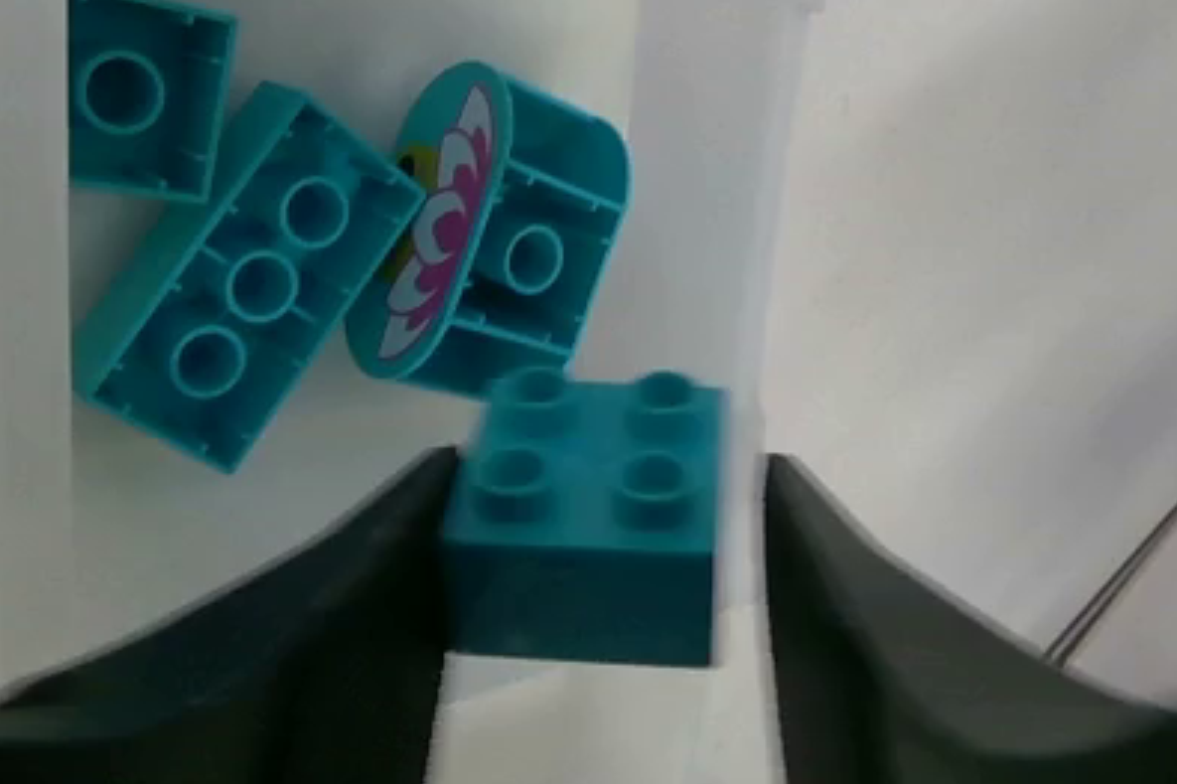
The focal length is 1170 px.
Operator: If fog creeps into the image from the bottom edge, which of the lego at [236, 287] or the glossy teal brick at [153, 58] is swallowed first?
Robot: the lego
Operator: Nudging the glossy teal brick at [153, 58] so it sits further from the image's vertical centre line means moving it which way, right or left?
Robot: left
